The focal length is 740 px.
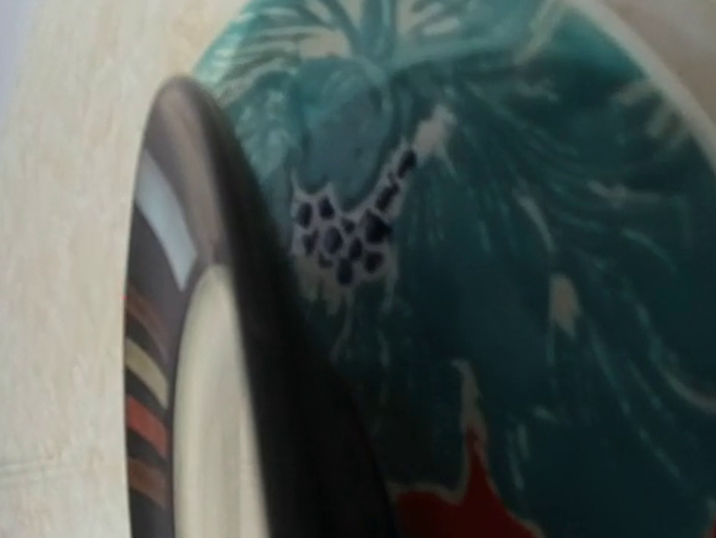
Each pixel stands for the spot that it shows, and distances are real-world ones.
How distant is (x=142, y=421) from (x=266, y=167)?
8.9cm

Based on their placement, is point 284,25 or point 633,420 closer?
point 633,420

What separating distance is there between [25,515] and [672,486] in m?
0.472

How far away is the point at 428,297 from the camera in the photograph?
6.27 inches

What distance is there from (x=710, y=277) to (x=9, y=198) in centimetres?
44.2

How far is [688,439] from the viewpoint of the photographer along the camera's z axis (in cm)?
10.8

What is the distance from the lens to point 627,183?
0.113m

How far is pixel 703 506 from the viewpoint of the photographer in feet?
0.348

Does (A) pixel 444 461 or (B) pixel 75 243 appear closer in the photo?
(A) pixel 444 461

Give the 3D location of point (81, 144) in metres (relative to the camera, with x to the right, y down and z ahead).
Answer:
(-0.133, -0.060, 0.345)

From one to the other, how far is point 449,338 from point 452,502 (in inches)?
1.42

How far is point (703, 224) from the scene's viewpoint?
10.0 centimetres

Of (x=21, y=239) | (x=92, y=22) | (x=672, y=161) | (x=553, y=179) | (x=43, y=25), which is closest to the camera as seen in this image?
(x=672, y=161)

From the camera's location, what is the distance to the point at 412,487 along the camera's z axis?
0.544 ft

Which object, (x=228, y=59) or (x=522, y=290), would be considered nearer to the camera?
(x=522, y=290)

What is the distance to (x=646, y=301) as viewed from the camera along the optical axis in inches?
4.49

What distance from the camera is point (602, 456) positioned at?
0.125 m

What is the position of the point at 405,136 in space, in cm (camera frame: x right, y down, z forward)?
(1.0, -2.9, 16.0)

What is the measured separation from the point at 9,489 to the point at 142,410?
1.162 feet

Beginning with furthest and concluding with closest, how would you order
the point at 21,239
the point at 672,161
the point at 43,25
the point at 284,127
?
the point at 21,239
the point at 43,25
the point at 284,127
the point at 672,161

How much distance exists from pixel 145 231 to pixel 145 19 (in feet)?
0.467

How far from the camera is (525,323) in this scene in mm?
139

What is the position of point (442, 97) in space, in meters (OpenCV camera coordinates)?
(0.017, -0.035, 0.148)
